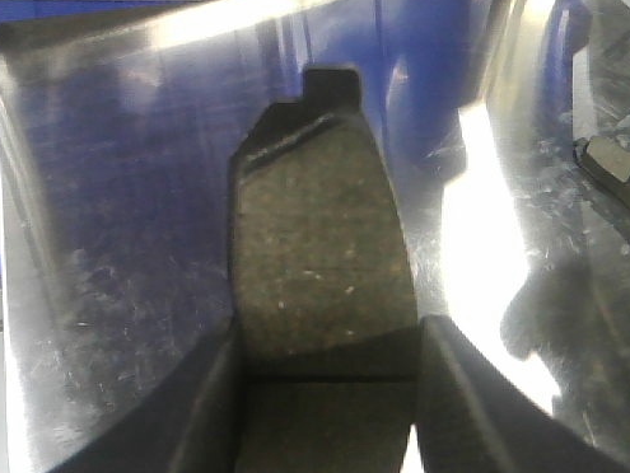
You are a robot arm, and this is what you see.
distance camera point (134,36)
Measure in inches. About 22 in
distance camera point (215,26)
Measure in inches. About 22 in
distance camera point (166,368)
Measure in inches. About 14 in
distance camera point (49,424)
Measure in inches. About 13 in
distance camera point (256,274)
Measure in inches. About 4 in
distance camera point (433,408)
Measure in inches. About 4 in
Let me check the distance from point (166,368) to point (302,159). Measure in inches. About 11 in
